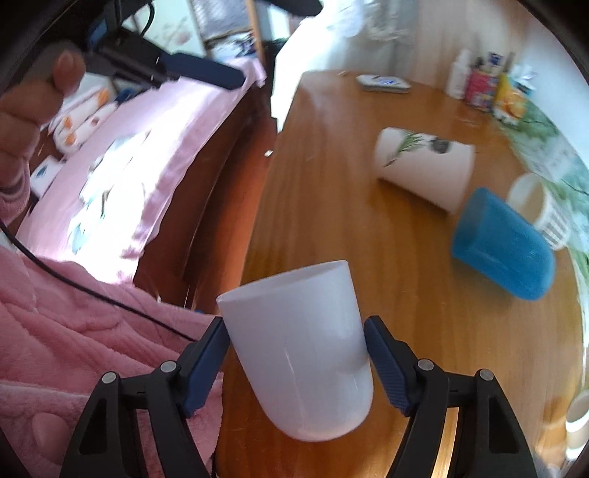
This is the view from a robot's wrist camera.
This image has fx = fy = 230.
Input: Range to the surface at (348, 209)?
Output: 7.9 in.
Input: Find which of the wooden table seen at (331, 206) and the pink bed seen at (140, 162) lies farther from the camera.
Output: The pink bed.
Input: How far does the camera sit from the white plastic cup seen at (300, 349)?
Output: 3.3 in.
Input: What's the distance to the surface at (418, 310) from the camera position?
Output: 6.1 in.
